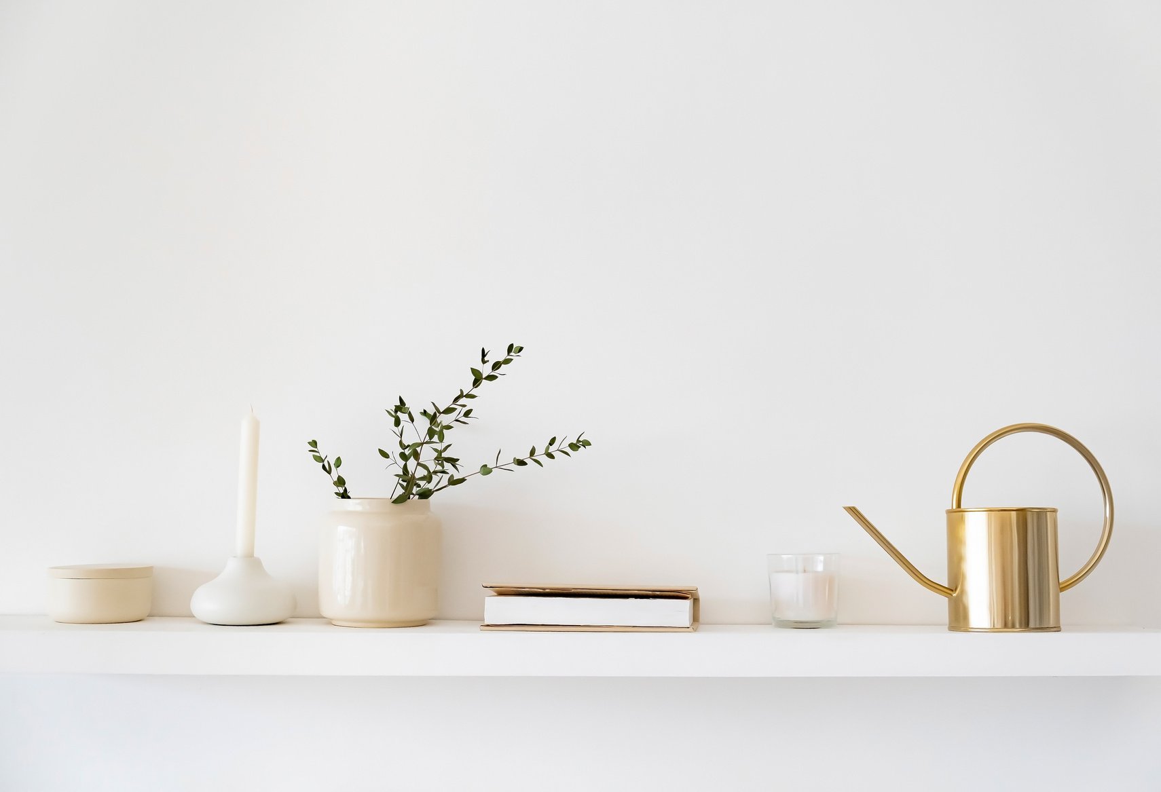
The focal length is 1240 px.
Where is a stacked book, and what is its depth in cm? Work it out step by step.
Location: (592, 607)
Endpoints: (485, 607), (696, 610)
Apparent span = sqrt((696 - 485)^2 + (610 - 607)^2) = 211 px
True span: about 21.7 cm
Depth = focal length * true span / apparent span = 1240 * 21.7 / 211 = 127.5 cm
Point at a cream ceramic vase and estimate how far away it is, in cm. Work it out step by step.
Location: (380, 563)
Endpoints: (359, 626), (400, 503)
Apparent span = sqrt((400 - 359)^2 + (626 - 503)^2) = 130 px
True span: about 13.6 cm
Depth = focal length * true span / apparent span = 1240 * 13.6 / 130 = 129.7 cm
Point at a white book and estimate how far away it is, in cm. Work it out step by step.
Location: (588, 612)
Endpoints: (484, 610), (691, 612)
Apparent span = sqrt((691 - 484)^2 + (612 - 610)^2) = 207 px
True span: about 21.2 cm
Depth = focal length * true span / apparent span = 1240 * 21.2 / 207 = 127.0 cm
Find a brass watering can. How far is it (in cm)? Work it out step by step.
Location: (1003, 554)
Endpoints: (948, 610), (1096, 461)
Apparent span = sqrt((1096 - 948)^2 + (610 - 461)^2) = 210 px
True span: about 21.7 cm
Depth = focal length * true span / apparent span = 1240 * 21.7 / 210 = 128.1 cm
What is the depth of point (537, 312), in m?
1.450
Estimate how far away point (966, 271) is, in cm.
145.0
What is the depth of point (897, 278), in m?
1.451
